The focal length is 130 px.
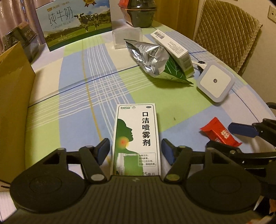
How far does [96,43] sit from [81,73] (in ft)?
0.552

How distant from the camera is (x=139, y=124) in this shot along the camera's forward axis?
0.155 metres

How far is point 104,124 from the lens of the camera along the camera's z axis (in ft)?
0.655

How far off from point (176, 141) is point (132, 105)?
0.273ft

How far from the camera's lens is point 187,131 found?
0.187 meters

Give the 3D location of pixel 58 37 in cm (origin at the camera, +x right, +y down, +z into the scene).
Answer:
(-29.2, -26.7, 36.3)

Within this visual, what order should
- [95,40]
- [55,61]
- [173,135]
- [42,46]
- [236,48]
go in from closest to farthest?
[173,135], [55,61], [95,40], [42,46], [236,48]

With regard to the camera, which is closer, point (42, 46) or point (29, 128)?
point (29, 128)

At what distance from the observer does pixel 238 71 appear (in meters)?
0.543

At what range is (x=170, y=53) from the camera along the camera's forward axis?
235 millimetres

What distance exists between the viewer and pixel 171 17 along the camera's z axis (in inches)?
25.74

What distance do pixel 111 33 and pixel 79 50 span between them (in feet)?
0.507

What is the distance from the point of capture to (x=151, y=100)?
0.745 feet

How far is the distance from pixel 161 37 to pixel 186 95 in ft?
0.448

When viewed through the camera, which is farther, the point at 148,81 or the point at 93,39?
the point at 93,39

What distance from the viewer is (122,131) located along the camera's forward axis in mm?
150

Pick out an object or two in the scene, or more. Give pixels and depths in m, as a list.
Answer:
- long white box (172,46): 0.223 m
- packet (219,132): 0.156 m
- padded chair (227,34): 0.515 m
- checked tablecloth (86,89): 0.250 m
- white square plug-in light (215,82): 0.200 m
- milk carton (76,22): 0.355 m

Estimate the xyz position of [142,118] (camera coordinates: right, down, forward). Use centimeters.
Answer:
(0.7, 1.2, 16.0)
